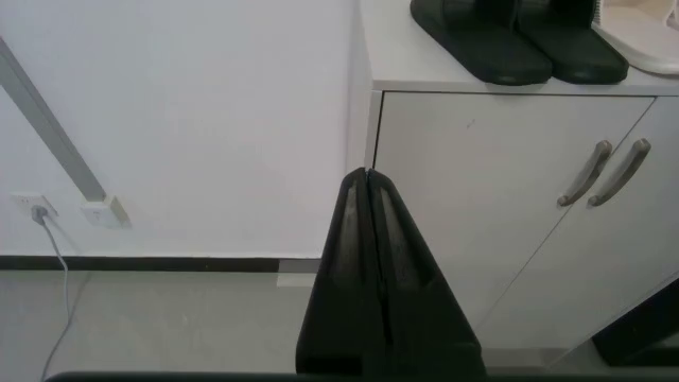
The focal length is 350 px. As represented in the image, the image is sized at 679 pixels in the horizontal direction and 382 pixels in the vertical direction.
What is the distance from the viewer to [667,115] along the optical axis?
31.9 centimetres

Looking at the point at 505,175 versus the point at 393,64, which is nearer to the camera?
the point at 393,64

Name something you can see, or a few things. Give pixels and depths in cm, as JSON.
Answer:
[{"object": "black slippers", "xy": [521, 38], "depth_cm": 31.9}, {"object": "handles", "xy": [591, 173], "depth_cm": 35.3}]

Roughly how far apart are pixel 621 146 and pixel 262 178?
0.596 meters

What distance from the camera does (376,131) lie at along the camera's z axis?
1.027 ft

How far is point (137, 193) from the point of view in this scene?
2.517 feet

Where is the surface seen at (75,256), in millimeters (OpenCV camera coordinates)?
(-705, 162, 925)

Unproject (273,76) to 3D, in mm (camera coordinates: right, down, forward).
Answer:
(-108, -199, 579)

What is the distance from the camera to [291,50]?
54.9 cm

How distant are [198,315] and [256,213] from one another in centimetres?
33.2

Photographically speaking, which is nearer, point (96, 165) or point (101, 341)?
point (96, 165)

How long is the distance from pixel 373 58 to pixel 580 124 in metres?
0.203

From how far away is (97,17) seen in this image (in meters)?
0.509

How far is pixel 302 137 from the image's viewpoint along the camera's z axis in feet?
2.177

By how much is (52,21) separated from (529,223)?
2.392ft

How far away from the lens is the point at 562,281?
54.2 cm

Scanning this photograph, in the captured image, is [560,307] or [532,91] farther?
[560,307]

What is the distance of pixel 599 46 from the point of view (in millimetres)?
311
